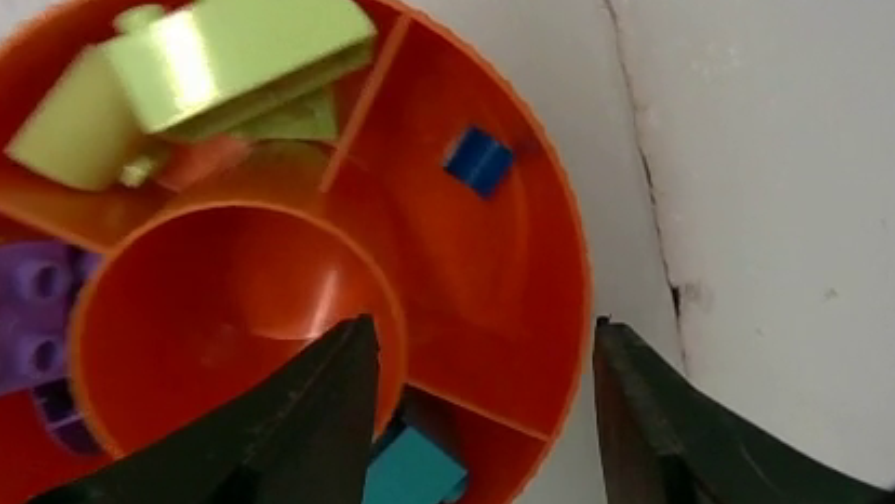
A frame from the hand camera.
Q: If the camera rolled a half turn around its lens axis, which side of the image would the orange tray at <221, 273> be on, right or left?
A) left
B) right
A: B
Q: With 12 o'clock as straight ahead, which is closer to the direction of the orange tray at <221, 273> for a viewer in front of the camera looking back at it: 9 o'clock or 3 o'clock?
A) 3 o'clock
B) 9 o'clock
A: A
